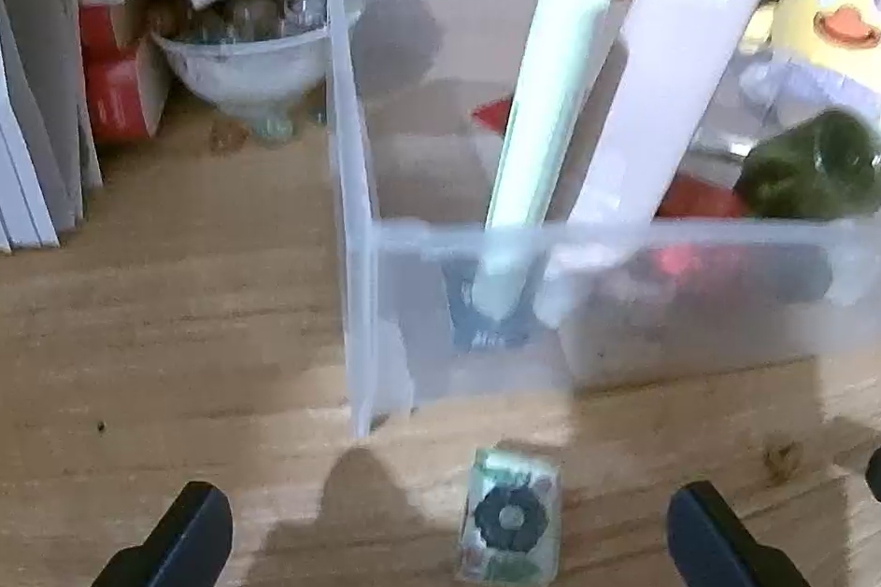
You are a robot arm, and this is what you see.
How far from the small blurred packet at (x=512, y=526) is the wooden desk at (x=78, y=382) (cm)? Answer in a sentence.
The straight-line distance between the wooden desk at (x=78, y=382) and the small blurred packet at (x=512, y=526) is 14.8 centimetres.
